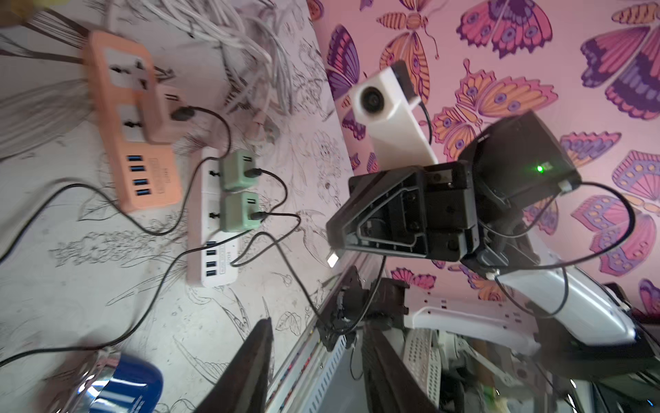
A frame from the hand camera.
Query: Is the white power strip at <211, 271> inside 20 inches of the manipulator's finger tips?
Result: Yes
Query: Is the peach power strip at <118, 59> inside 6 inches of the manipulator's finger tips?
Result: No
